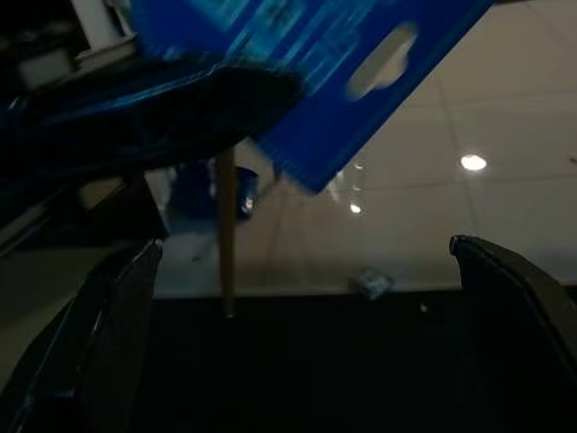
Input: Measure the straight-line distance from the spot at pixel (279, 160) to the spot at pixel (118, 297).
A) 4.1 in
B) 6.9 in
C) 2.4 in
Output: C
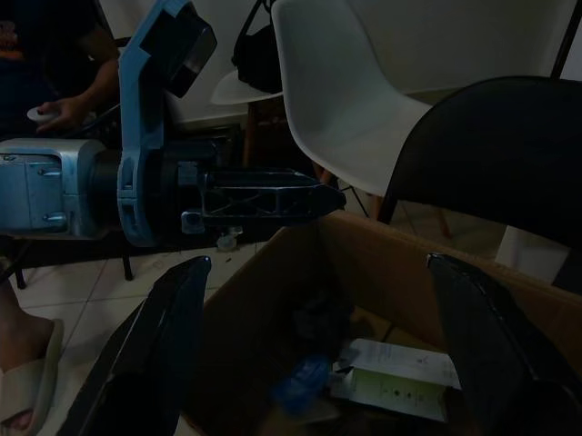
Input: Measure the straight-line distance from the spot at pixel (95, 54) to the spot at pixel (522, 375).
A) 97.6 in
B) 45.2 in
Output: B
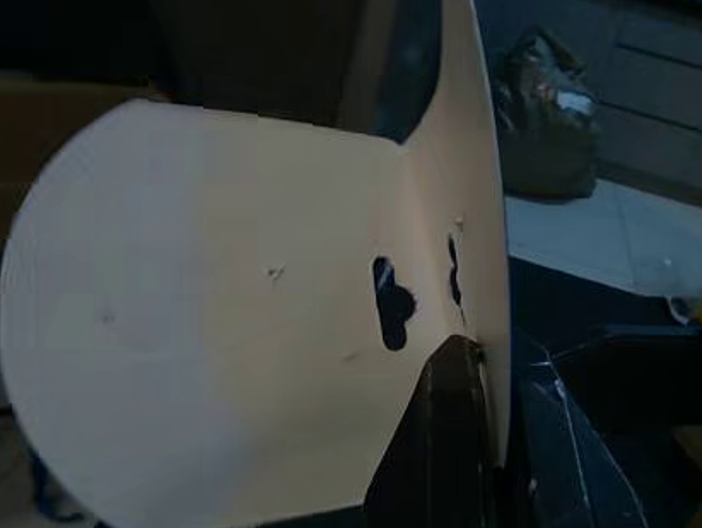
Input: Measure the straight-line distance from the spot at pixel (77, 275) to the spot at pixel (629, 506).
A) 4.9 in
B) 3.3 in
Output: B
